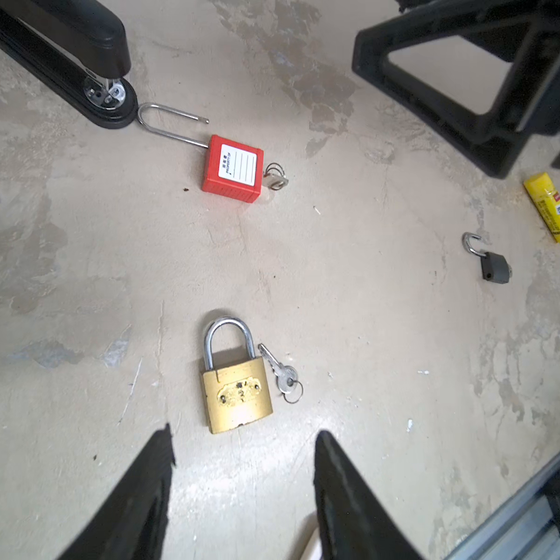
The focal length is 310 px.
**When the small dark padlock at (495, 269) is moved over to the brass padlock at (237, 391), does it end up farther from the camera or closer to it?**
closer

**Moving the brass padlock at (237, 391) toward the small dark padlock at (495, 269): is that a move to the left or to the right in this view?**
right

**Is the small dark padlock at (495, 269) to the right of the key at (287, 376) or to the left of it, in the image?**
right

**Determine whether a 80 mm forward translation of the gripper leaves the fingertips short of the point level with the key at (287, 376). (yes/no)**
yes

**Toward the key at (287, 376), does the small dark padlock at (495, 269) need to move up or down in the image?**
down

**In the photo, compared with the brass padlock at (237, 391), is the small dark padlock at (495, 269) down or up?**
up

